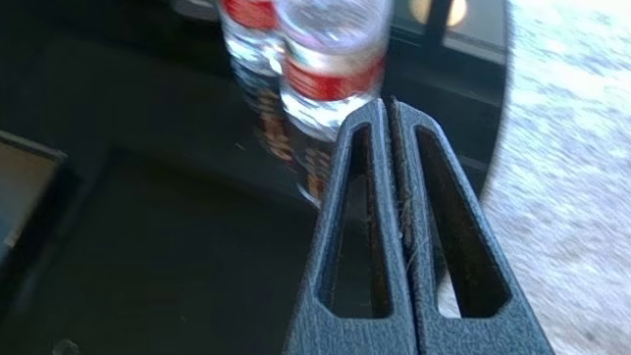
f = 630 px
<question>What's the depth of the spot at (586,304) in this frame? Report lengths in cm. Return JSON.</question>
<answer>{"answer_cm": 85.9}</answer>
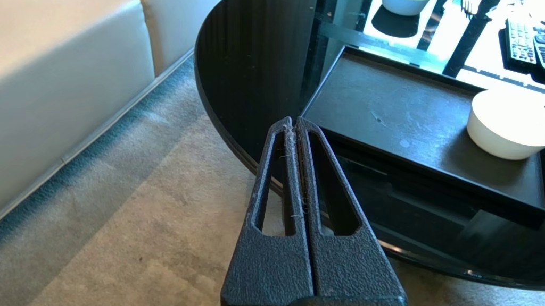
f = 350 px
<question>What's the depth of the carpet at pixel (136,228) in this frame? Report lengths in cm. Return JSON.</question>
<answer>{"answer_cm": 88.6}</answer>
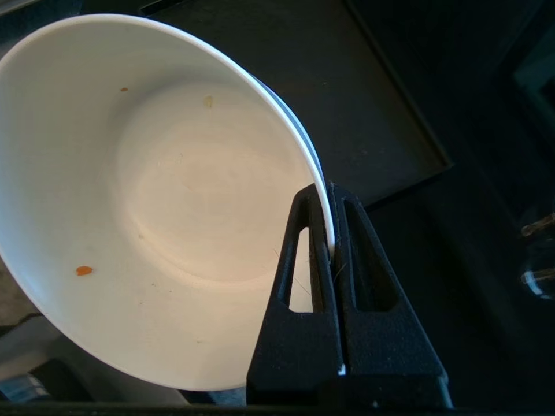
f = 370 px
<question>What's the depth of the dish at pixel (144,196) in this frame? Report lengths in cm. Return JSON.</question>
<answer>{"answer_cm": 18.6}</answer>
